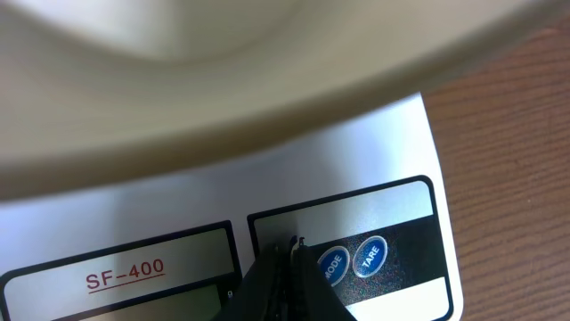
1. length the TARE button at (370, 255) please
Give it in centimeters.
1.6cm.
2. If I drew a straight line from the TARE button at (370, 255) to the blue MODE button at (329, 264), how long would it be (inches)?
0.6in.
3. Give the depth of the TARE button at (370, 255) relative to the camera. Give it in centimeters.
10.2cm.
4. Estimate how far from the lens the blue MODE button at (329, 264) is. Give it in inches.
3.9in.
